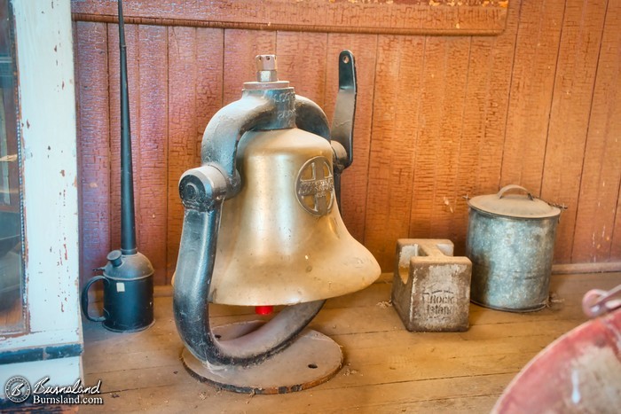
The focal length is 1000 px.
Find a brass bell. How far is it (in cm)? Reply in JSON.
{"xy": [266, 223], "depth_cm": 188.4}
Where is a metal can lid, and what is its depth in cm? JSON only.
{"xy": [514, 204], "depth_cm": 237.1}
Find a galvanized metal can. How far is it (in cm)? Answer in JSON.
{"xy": [511, 249], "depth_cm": 235.4}
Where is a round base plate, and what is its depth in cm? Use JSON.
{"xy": [275, 369], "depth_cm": 200.9}
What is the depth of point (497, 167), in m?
2.574
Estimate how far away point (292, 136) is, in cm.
190.9
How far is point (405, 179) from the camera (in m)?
2.526
